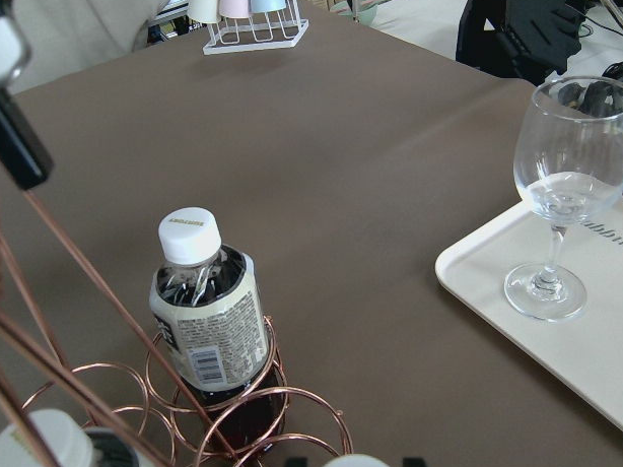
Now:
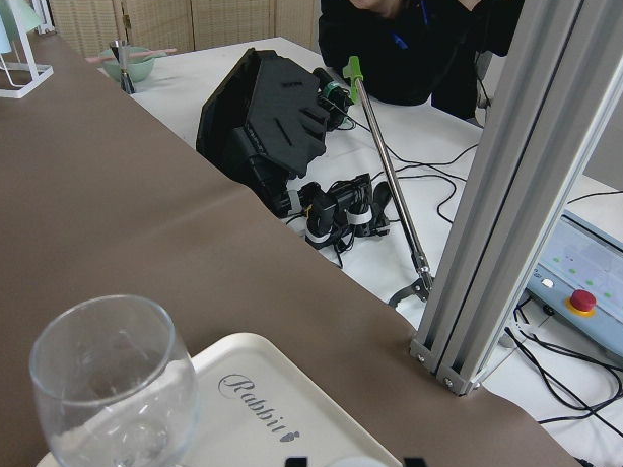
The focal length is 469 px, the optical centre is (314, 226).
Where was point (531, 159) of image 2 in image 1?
out of view
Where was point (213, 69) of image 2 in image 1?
[430, 6]
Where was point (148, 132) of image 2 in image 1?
[409, 54]
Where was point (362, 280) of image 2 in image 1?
out of view
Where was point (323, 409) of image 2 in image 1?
out of view
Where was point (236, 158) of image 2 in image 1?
[498, 62]
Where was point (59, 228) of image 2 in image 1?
[370, 127]
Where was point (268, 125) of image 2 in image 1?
[526, 27]
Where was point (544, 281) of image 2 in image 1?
out of view
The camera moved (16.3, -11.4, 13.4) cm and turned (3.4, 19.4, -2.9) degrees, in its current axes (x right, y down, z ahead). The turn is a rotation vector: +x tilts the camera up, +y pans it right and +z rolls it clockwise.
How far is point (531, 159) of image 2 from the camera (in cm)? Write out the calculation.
Same point in image 1: out of view, so can't triangulate
Depth by eye ≈ 29.9 cm
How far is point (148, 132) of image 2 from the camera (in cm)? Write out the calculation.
Same point in image 1: (409, 54)
Lens distortion: small
Corrected for the turn = (409, 54) rotated by (-3.4, -19.4, 2.9) degrees = (256, 88)
Disparity in x = 256 - 148 = 108 px
Pixels from centre = 256 - 314 = -58 px
Depth = (focal length · move right - pixels from centre · move ahead) / disparity = (469 · 16.3 - (-58) · 13.4) / 108 = (7644.7 - (-777.2)) / 108 = 8421.9 / 108 = 78.0 cm
